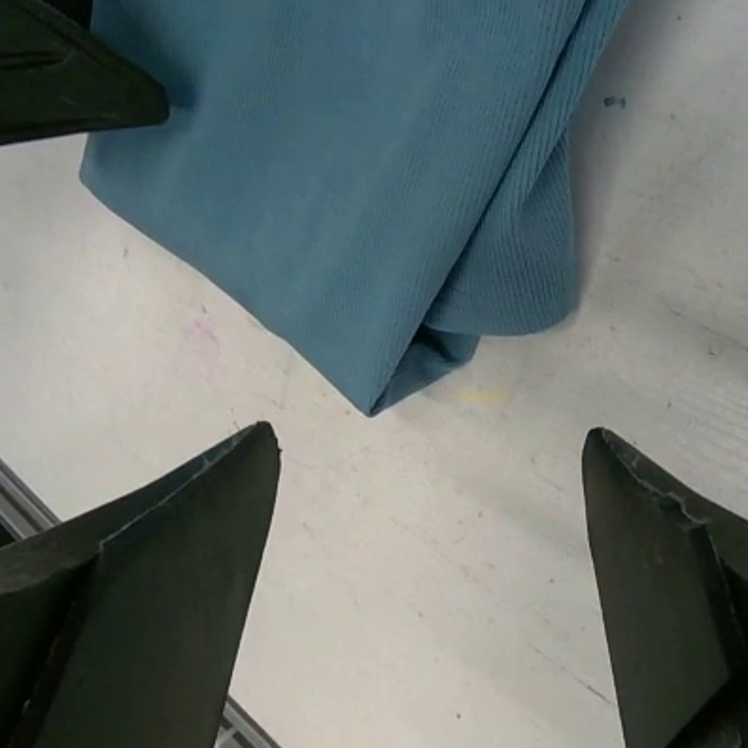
Q: The blue cloth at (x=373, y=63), left or right of the fingertips, and how much?
A: left 0.022 m
Q: Along the tool's pointing axis, how far past the tip is the blue cloth?
A: 0.139 m
